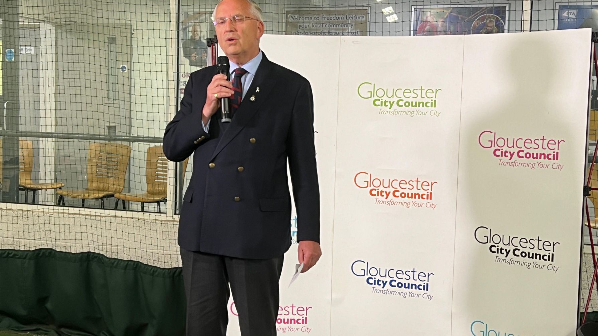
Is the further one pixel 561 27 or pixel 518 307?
pixel 561 27

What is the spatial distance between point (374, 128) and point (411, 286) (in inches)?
31.9

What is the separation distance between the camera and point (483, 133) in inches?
121

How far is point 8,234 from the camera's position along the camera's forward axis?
488 centimetres

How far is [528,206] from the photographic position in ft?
9.81

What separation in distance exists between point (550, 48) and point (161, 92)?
3.11 meters

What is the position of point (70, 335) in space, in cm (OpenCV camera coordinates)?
(-150, 110, 416)

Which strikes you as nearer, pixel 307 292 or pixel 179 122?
pixel 179 122

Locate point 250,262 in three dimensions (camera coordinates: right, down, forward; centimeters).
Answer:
(-16, 32, 213)

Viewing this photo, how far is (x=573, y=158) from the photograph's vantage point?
2.89 meters

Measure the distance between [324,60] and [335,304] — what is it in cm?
126

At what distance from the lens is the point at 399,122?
10.5ft

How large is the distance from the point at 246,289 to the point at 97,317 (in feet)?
7.86

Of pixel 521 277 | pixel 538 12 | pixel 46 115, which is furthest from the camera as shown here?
pixel 46 115

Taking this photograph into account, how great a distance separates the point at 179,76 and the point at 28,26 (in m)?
1.62

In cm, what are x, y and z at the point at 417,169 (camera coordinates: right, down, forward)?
(58, 1, 318)

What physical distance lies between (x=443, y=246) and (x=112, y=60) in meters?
3.35

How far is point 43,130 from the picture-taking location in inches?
215

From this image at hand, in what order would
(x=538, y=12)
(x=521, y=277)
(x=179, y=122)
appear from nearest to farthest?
(x=179, y=122)
(x=521, y=277)
(x=538, y=12)

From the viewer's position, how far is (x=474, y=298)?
3.11 meters

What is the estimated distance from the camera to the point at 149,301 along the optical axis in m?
3.99

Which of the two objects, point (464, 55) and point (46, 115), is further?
point (46, 115)

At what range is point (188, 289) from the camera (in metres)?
2.16
